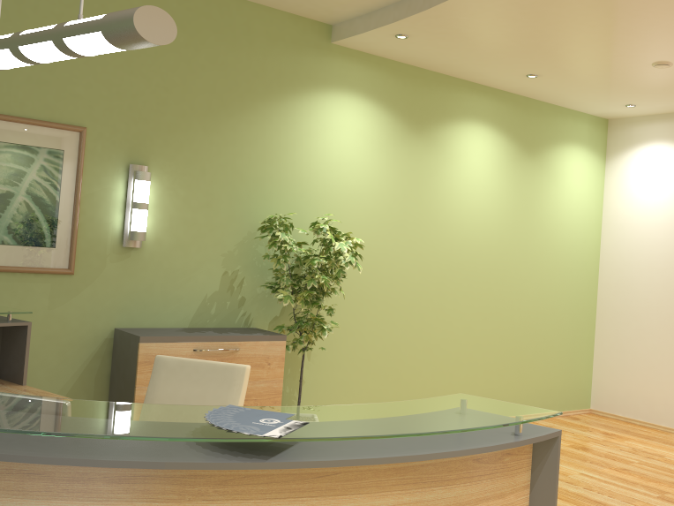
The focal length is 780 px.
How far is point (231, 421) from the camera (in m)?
2.154
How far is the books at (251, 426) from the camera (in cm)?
210.4
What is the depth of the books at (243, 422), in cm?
212.6
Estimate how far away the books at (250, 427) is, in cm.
211.4
